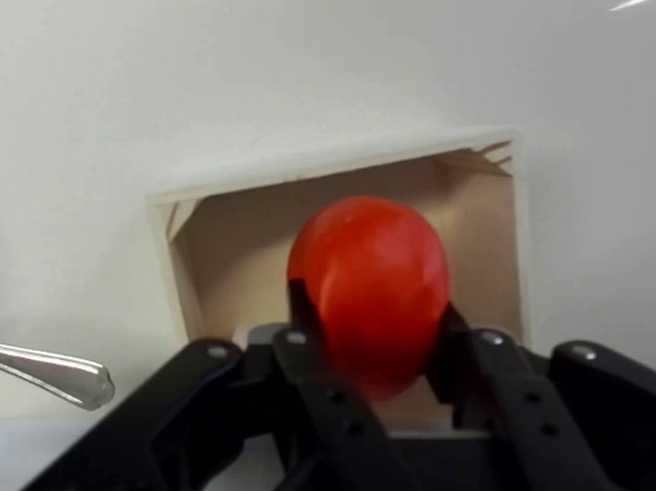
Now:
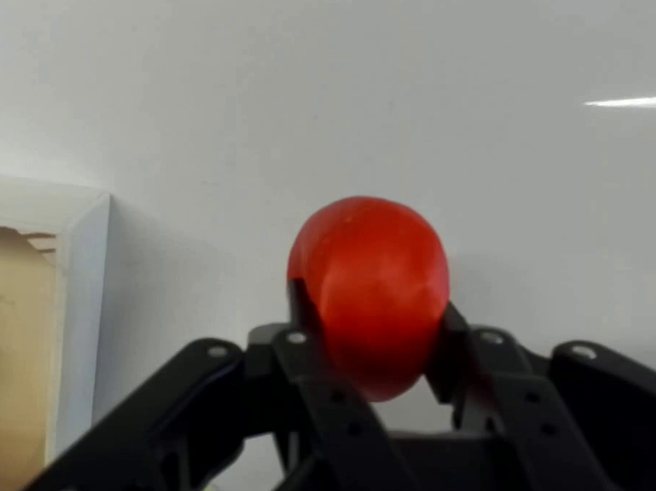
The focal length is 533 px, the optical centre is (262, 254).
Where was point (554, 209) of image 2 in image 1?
out of view
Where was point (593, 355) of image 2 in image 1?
on the gripper
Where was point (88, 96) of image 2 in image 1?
[417, 38]
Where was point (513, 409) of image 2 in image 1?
on the gripper
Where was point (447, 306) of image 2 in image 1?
on the gripper
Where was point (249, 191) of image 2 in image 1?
[588, 82]
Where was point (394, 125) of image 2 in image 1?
out of view
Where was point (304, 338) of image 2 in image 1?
on the gripper
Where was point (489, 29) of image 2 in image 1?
out of view
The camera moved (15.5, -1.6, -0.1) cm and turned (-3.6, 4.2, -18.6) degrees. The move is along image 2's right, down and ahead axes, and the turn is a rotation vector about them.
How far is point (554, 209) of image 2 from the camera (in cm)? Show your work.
Match in image 1: out of view, so can't triangulate
Depth: about 25.7 cm
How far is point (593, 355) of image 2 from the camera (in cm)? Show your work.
Match in image 1: it moves with the camera, so can't triangulate
Depth: about 11.7 cm
